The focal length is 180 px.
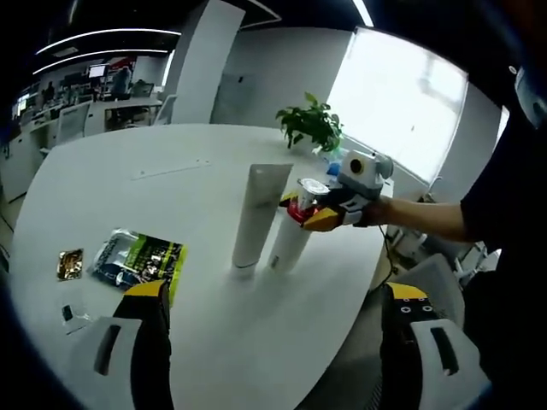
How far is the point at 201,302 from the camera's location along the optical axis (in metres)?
0.211

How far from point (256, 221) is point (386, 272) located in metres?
1.919

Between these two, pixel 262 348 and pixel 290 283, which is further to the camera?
pixel 290 283

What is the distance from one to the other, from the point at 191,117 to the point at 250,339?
308.4cm

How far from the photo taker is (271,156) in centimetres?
81.8

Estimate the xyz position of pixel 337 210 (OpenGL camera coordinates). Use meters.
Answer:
(0.082, -0.007, -0.238)

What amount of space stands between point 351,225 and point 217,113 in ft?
12.203

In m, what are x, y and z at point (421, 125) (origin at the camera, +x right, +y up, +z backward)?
(1.804, 1.002, -1.550)

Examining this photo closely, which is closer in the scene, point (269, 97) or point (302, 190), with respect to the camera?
point (302, 190)

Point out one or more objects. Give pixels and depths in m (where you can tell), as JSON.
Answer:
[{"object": "white bottle", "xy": [291, 236], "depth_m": 0.253}, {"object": "green packet", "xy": [144, 258], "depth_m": 0.221}, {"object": "tall white tube", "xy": [254, 213], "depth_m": 0.197}, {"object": "small gold sachet", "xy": [68, 262]}, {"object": "round white table", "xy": [128, 187], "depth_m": 0.336}, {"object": "potted plant", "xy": [311, 121], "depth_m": 0.886}]

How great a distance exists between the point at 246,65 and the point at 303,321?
3737mm

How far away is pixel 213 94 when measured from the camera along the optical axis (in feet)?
8.127

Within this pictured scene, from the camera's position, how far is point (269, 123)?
2.768m

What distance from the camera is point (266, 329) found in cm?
20.8

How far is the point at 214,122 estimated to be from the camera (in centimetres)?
340.4

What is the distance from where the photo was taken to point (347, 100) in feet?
6.655

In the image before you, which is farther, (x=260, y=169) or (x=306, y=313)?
(x=306, y=313)

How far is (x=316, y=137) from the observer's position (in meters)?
0.911
